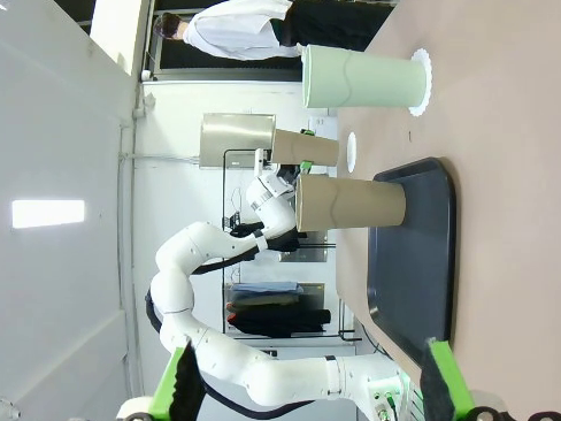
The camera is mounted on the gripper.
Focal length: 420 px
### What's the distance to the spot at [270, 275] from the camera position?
425.1 cm

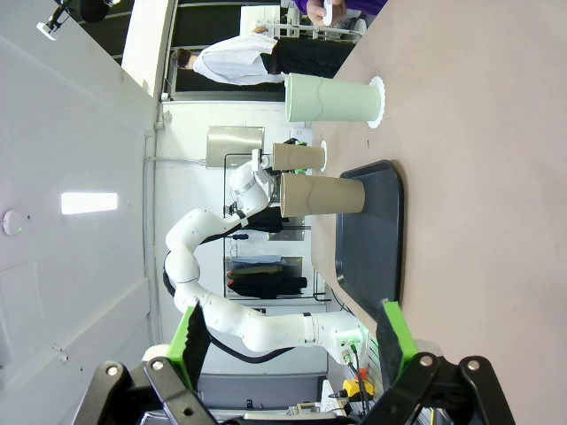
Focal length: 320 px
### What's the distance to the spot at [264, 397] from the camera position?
454.2 cm

